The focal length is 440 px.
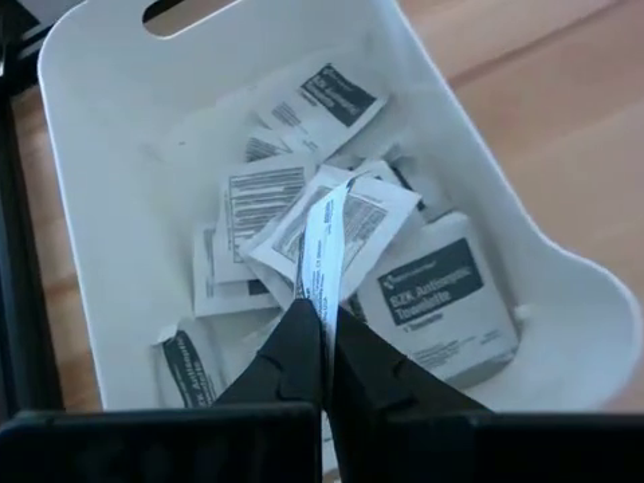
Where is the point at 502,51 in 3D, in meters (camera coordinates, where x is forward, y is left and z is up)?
(0.217, -0.086, 0.092)

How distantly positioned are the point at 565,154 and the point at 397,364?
16.6 centimetres

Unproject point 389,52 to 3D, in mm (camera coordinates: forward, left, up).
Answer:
(186, -28, 79)

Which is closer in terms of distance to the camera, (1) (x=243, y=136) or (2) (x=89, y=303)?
(2) (x=89, y=303)

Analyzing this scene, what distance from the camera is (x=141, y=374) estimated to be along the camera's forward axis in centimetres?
13.8

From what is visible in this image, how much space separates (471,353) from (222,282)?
106 mm

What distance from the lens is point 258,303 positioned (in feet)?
0.60

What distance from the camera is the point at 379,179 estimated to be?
0.18m

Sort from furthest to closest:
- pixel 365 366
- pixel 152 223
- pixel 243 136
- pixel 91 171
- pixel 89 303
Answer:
pixel 243 136 > pixel 152 223 > pixel 91 171 > pixel 89 303 > pixel 365 366

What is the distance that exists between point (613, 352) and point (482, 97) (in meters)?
0.14

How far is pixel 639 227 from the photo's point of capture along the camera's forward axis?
0.19m

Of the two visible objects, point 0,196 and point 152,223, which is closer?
point 152,223

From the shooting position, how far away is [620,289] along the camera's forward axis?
0.11m

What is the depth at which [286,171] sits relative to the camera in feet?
0.65

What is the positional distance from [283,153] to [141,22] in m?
0.08

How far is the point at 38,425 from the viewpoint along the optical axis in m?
0.03

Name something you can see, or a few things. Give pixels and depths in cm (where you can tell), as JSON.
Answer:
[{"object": "thin white packet", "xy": [321, 262]}, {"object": "white tray", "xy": [94, 176], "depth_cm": 16.2}]

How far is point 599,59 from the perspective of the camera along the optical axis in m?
0.21
